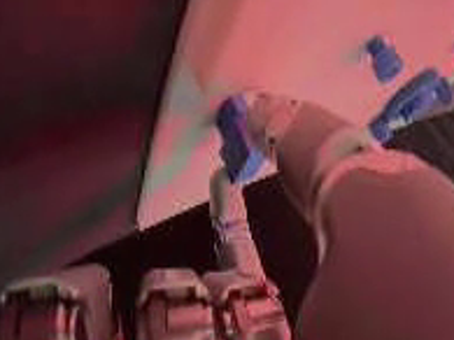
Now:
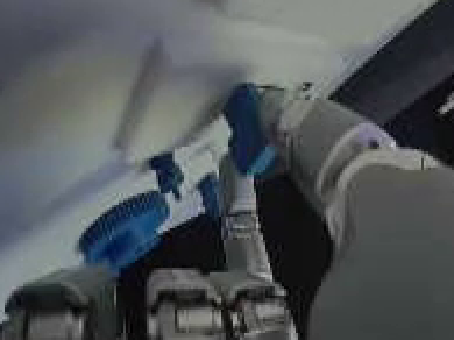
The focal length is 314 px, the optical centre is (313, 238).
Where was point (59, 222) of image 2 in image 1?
[421, 59]
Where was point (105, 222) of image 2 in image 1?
[421, 78]
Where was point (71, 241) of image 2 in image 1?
[397, 86]
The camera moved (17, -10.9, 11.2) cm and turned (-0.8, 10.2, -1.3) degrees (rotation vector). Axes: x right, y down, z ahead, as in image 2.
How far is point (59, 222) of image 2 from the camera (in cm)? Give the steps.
Match in image 1: (421, 59)
Lens distortion: too large to triangulate
Depth by eye ≈ 12.3 cm
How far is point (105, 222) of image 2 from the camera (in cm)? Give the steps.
Match in image 1: (421, 78)
Lens distortion: too large to triangulate
Depth by eye ≈ 15.6 cm
